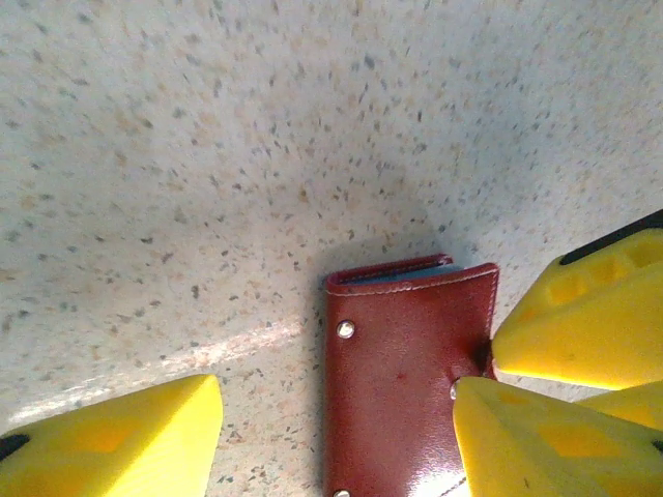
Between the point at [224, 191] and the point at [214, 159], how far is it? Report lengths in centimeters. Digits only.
1

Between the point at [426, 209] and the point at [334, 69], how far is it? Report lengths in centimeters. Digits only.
7

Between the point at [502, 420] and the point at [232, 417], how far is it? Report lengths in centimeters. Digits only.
10

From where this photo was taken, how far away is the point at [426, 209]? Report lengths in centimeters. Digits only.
17

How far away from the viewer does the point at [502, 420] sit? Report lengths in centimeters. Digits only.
7

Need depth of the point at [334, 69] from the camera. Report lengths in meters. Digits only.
0.13

